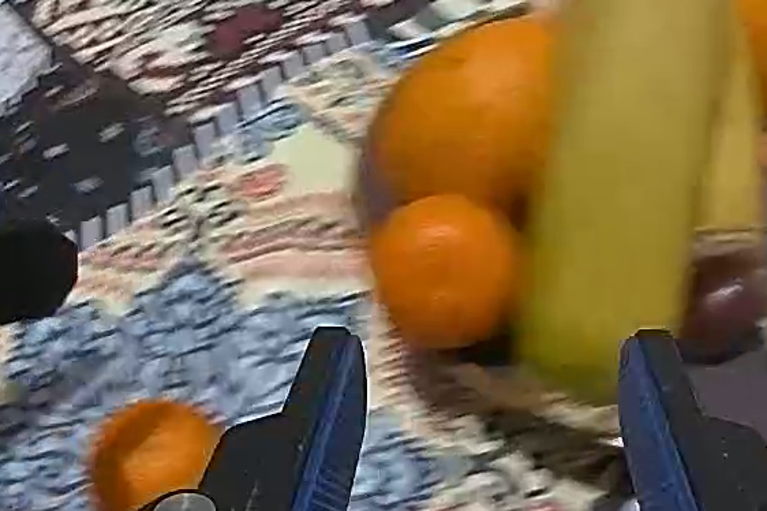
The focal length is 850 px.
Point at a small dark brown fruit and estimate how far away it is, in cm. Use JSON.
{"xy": [725, 309], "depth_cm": 19.3}
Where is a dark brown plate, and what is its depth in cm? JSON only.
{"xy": [755, 390], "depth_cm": 18.6}
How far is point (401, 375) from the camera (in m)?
0.212
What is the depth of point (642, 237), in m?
0.168
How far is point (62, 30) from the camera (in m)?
0.357
